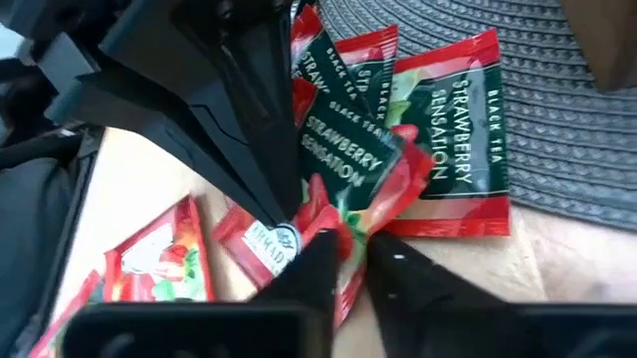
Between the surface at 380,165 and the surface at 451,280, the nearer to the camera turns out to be the surface at 451,280.
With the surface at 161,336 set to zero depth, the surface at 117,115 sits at six centimetres.
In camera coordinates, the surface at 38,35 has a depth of eight centimetres.
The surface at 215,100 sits nine centimetres from the camera.
